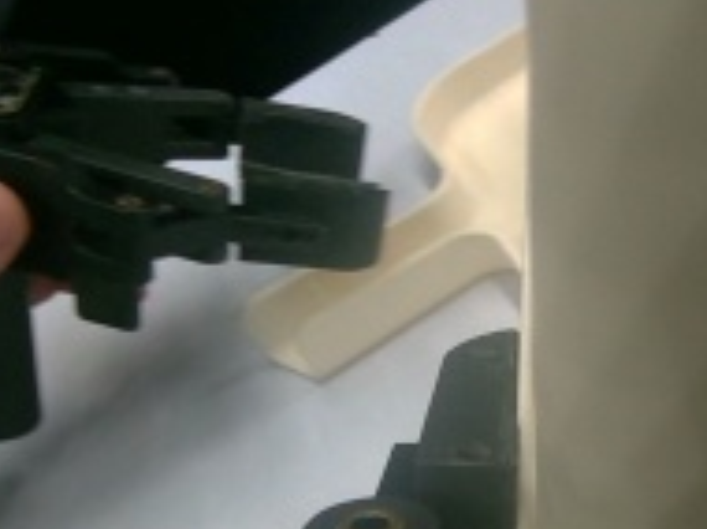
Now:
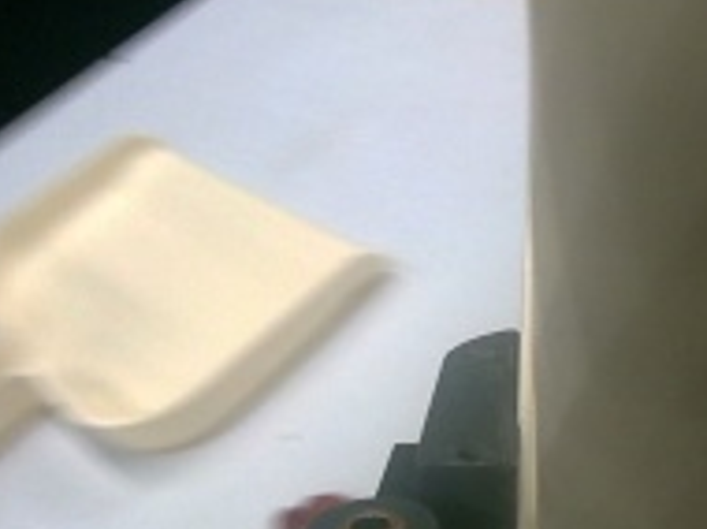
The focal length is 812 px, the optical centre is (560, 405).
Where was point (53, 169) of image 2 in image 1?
[496, 16]
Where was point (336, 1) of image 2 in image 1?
out of view
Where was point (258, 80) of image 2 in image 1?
out of view
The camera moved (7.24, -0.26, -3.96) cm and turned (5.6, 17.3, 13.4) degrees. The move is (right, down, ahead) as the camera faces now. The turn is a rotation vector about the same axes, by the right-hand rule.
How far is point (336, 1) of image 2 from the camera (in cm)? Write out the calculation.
Match in image 1: out of view, so can't triangulate
Depth ≈ 42.3 cm
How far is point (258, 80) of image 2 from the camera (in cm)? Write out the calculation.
Match in image 1: out of view, so can't triangulate
Depth ≈ 39.2 cm
